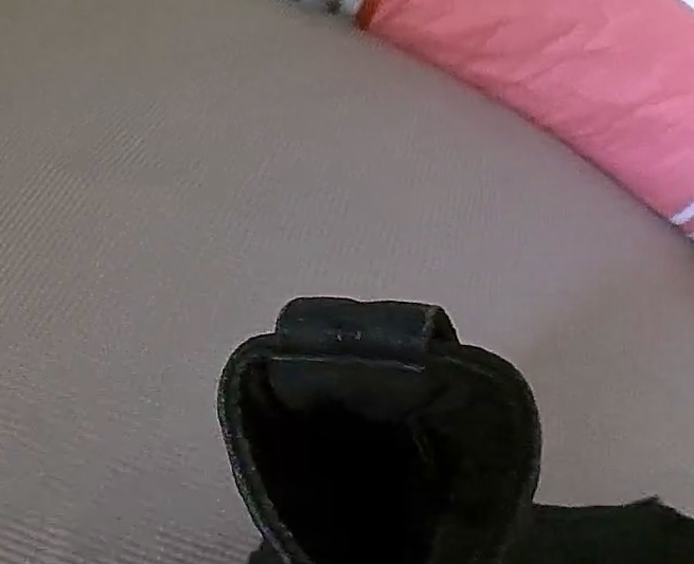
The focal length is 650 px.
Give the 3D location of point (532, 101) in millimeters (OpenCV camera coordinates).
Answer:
(138, -144, 475)

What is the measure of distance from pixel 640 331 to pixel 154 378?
0.301 metres

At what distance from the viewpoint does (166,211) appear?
0.956 ft

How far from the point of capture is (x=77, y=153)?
0.962 feet

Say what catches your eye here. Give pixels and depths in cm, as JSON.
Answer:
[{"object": "pants", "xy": [383, 471], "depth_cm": 10.6}]

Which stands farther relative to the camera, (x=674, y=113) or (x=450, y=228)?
(x=674, y=113)

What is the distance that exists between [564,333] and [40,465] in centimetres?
27.5

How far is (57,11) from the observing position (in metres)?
0.364

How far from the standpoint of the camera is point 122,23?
14.83 inches

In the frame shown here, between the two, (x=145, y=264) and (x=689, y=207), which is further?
(x=689, y=207)

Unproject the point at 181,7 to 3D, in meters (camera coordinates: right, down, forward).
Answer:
(-0.110, -0.193, 0.411)

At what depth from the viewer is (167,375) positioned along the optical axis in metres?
0.239

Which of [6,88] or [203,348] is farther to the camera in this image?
[6,88]

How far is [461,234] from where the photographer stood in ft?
1.202

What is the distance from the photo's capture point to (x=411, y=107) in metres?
0.433

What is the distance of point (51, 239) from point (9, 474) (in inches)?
4.15

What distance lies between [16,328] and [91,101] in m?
0.148

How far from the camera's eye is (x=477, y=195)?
39.8 cm
